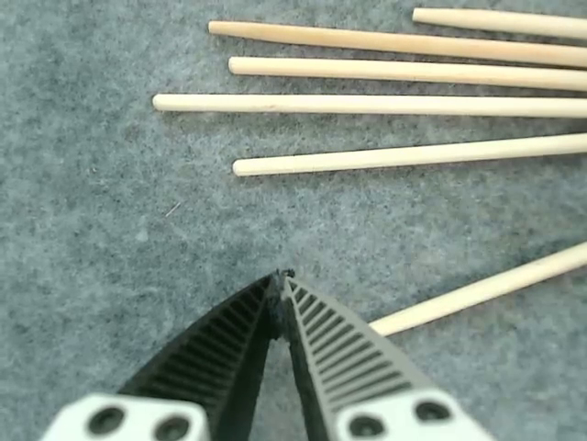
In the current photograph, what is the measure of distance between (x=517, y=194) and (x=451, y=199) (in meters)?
0.020

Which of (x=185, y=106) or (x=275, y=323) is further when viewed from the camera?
(x=185, y=106)

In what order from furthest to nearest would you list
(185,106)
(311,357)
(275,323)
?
(185,106), (275,323), (311,357)

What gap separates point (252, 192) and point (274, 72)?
0.137 feet

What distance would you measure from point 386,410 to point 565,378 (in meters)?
0.085

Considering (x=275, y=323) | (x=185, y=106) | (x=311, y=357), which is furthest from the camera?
(x=185, y=106)

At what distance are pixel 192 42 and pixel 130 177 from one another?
0.053 metres

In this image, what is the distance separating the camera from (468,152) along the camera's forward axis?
0.131 meters

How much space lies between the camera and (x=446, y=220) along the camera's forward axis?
13.3 centimetres

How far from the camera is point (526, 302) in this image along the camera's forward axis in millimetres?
128

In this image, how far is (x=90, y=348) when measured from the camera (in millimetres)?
146

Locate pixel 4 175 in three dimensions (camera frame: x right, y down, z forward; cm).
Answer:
(-10.9, -1.7, 15.6)

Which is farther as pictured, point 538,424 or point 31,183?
point 31,183

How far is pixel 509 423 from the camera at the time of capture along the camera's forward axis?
4.95 inches

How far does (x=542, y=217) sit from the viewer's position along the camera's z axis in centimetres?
12.9

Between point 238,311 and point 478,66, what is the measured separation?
0.106m

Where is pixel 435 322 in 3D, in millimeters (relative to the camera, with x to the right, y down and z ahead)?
(45, 32, 131)

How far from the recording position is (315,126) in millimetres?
141

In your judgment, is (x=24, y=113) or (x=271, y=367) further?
(x=24, y=113)

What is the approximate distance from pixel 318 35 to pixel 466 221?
7.9 centimetres

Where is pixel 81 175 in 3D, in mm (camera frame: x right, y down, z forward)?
(-77, -16, 151)

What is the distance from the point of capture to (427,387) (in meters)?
0.081

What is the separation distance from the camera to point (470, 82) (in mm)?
134
